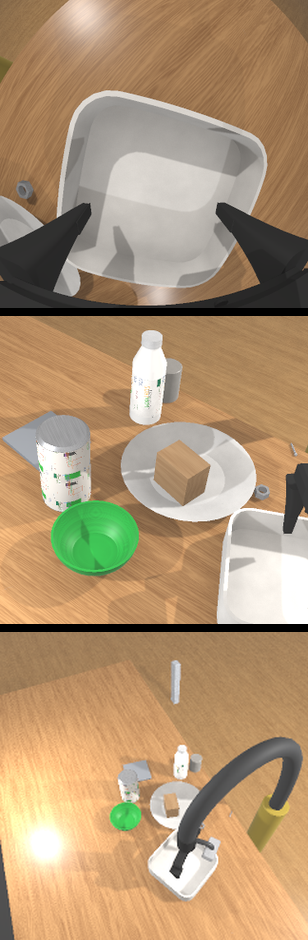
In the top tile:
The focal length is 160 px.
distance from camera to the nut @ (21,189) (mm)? 147 millimeters
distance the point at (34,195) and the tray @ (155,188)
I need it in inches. 5.6 inches
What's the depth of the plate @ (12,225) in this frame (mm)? 152 millimeters
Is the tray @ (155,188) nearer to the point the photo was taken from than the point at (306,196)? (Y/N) Y
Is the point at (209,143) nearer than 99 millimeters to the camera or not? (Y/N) N
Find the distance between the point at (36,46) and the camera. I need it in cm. 13.0 centimeters
